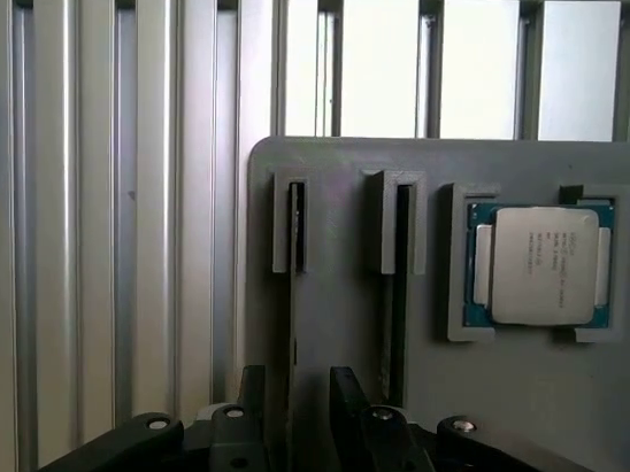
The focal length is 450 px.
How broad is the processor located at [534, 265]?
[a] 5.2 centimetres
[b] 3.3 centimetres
[a] 5.2 centimetres
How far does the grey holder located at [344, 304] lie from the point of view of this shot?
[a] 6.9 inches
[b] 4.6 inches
[a] 6.9 inches
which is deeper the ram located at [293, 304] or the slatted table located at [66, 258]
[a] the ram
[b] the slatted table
[b] the slatted table
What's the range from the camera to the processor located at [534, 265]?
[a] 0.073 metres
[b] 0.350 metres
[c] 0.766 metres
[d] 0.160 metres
[d] 0.160 metres
